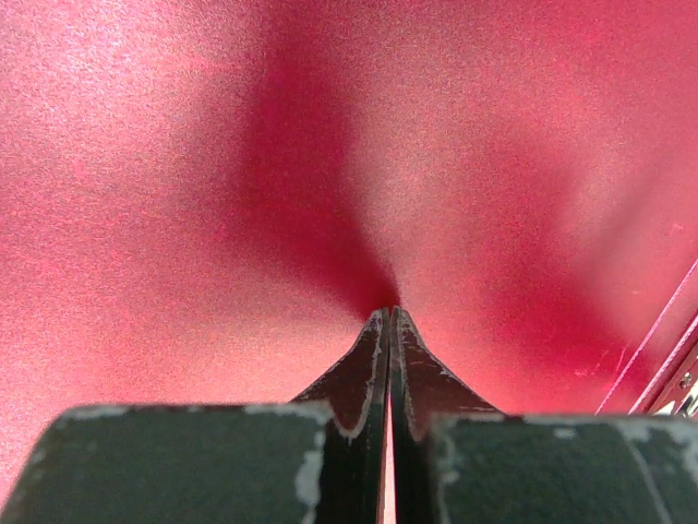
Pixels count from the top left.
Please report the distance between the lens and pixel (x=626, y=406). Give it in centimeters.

21.1 centimeters

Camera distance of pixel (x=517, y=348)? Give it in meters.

0.174 meters

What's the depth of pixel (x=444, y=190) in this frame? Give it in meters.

0.133 meters

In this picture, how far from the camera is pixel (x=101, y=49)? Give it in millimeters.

100 millimeters

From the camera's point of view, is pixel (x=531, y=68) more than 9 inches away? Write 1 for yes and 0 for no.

0

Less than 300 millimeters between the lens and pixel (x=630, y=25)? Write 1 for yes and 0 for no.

1

